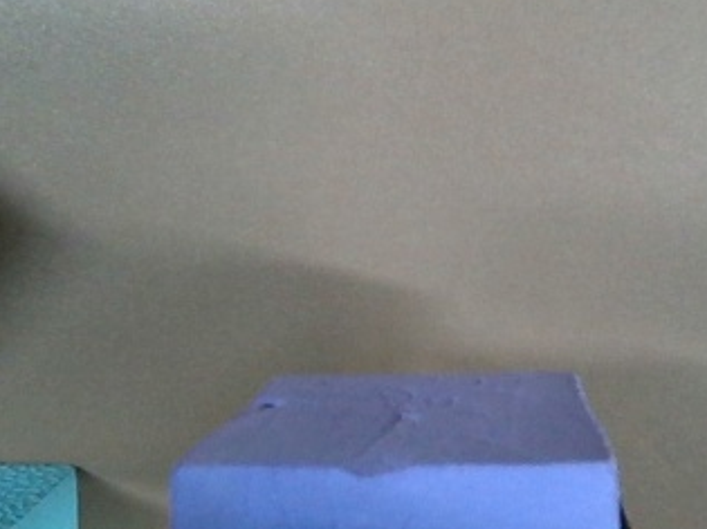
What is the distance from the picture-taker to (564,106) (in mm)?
221

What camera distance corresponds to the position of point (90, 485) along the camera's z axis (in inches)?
10.22

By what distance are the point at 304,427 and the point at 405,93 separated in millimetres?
115

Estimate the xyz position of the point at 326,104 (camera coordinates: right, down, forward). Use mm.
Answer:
(-7, -42, 230)

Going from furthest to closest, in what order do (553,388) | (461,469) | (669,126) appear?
1. (669,126)
2. (553,388)
3. (461,469)

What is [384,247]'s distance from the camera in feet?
0.77

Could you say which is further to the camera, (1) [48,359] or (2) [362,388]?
(1) [48,359]

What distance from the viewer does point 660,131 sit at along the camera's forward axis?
0.717ft

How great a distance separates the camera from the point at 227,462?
121mm

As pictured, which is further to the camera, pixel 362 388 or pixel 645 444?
pixel 645 444

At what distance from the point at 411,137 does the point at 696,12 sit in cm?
8.1

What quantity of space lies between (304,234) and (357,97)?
0.129ft

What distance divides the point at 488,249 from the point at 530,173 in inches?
0.92

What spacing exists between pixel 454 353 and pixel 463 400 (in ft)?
0.30

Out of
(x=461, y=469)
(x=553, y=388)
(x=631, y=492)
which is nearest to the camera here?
(x=461, y=469)

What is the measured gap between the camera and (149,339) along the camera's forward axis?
24.9cm

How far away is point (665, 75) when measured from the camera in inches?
8.49

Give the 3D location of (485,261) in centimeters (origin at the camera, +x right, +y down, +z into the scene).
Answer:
(3.6, -0.1, 23.2)

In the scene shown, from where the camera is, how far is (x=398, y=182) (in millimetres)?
231

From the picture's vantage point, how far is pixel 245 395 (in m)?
0.25

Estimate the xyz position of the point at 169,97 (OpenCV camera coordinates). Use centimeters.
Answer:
(-4.8, -4.4, 23.5)

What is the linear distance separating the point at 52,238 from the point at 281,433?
0.14 meters

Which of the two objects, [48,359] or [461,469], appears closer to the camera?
[461,469]
